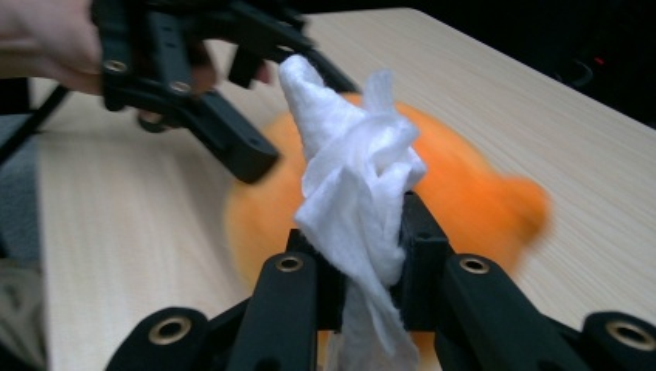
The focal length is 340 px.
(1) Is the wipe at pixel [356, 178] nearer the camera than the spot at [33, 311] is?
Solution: Yes.
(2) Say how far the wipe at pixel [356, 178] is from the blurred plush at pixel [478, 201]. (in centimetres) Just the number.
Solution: 4.5
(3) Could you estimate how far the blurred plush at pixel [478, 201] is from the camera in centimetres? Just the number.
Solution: 10.0
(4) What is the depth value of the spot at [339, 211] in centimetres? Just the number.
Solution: 7.6
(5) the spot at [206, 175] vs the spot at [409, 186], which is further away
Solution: spot at [206, 175]
